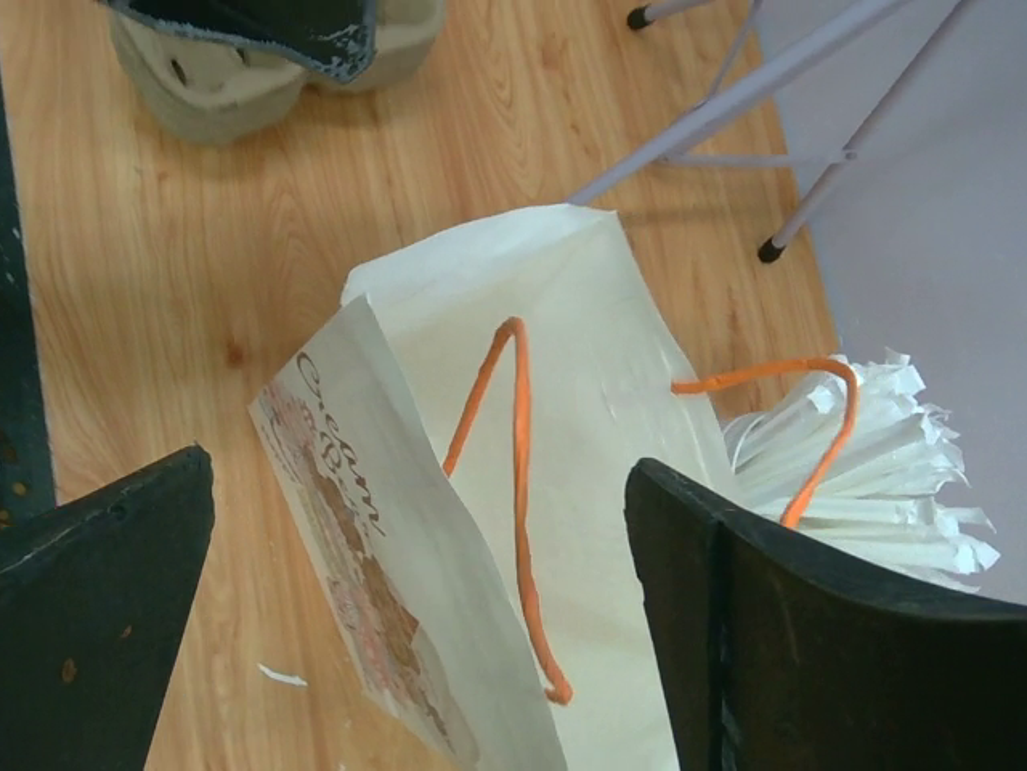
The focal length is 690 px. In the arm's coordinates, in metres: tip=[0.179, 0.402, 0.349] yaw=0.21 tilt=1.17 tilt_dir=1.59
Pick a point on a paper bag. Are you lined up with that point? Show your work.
Paper bag: pixel (591, 355)
Where the gripper would land if it went straight down: (238, 526)
Error right in the picture ≈ 0.114 m
Error up in the picture ≈ 0.063 m
Picture right, in the arm's axes = (cos(yaw), sin(yaw)) = (cos(0.21), sin(0.21)) = (0.978, 0.208)
Picture up, in the arm's axes = (-sin(yaw), cos(yaw)) = (-0.208, 0.978)
Move = error right × picture right + error up × picture up = 0.114 × (0.978, 0.208) + 0.063 × (-0.208, 0.978) = (0.098, 0.085) m
Goal = tip + move = (0.179, 0.402) + (0.098, 0.085) = (0.277, 0.487) m
Distance to move = √(0.098² + 0.085²) = 0.130 m
Lined up (within 0.02 m)? 0.130 ≥ 0.02, so no
